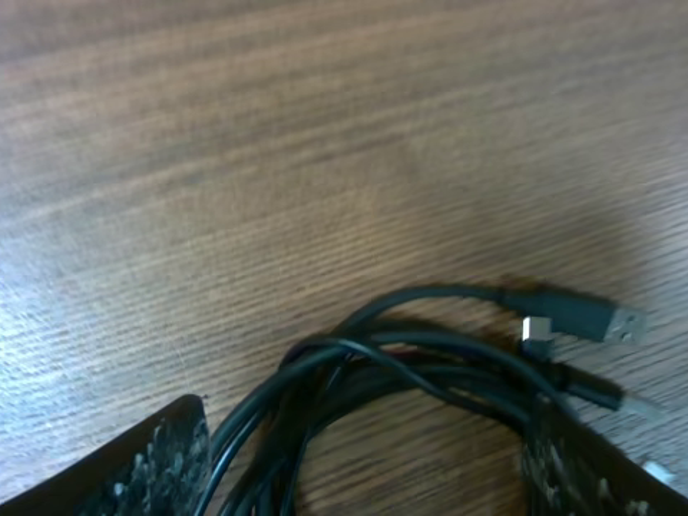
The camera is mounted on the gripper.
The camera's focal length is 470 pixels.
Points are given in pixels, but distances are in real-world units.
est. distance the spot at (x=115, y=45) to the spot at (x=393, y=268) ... 0.110m
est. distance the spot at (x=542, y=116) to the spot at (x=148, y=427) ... 0.154m
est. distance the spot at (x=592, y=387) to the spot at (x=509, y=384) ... 0.031m
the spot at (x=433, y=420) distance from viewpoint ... 0.144m
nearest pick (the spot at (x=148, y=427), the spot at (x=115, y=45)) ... the spot at (x=148, y=427)
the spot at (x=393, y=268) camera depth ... 0.148m
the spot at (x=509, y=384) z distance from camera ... 0.141m
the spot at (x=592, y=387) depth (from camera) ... 0.147m
